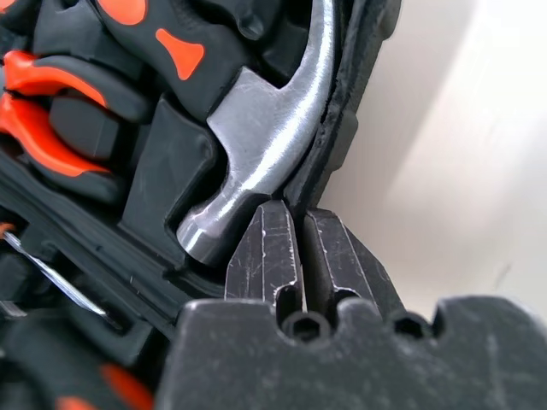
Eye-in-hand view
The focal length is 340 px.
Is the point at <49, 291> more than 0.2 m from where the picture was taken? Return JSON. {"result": false}
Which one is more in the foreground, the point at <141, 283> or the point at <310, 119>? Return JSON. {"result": "point at <310, 119>"}
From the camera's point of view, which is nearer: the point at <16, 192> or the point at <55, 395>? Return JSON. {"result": "point at <55, 395>"}
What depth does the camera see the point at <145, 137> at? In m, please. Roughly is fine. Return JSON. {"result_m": 0.14}
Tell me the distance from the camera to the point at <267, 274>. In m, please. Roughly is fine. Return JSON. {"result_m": 0.07}
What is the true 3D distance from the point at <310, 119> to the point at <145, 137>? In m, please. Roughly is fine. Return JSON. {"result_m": 0.07}
